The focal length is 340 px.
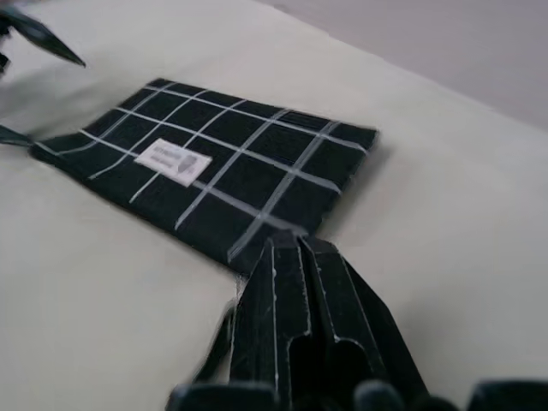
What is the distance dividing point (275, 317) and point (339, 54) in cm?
30.2

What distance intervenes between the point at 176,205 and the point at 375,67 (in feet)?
0.686

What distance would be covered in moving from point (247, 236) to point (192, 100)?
0.143m

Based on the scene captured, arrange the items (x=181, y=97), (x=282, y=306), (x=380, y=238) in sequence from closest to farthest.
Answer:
(x=282, y=306) → (x=380, y=238) → (x=181, y=97)

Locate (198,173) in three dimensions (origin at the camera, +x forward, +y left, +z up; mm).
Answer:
(208, 44, 20)

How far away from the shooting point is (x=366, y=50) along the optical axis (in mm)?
308

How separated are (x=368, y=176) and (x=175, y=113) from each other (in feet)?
0.490

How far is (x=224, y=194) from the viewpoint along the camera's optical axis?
0.637ft

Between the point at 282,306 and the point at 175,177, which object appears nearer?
the point at 282,306

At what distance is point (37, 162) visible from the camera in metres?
0.262

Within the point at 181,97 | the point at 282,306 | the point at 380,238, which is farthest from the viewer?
the point at 181,97

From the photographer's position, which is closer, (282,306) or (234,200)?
(282,306)

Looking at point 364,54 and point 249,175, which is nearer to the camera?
point 249,175

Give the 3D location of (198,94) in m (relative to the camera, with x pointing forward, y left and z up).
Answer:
(0.271, 0.058, 0.089)

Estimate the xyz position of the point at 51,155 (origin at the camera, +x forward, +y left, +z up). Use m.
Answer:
(0.248, 0.162, 0.037)

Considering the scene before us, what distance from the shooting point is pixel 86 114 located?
29.3 centimetres

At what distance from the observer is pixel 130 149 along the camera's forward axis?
0.236m

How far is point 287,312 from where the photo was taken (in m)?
0.060

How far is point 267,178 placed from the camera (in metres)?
0.197

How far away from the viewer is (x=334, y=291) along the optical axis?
0.214ft

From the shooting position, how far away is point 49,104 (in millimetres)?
310

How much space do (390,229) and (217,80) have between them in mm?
202
